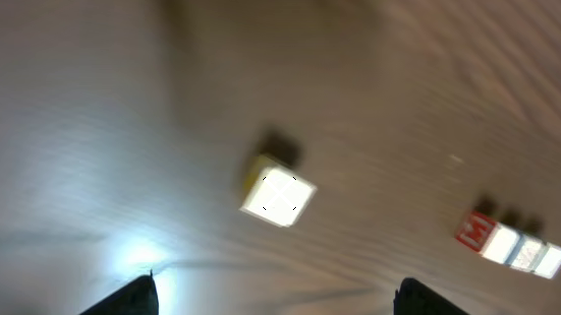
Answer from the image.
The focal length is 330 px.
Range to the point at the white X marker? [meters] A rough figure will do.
0.19 m
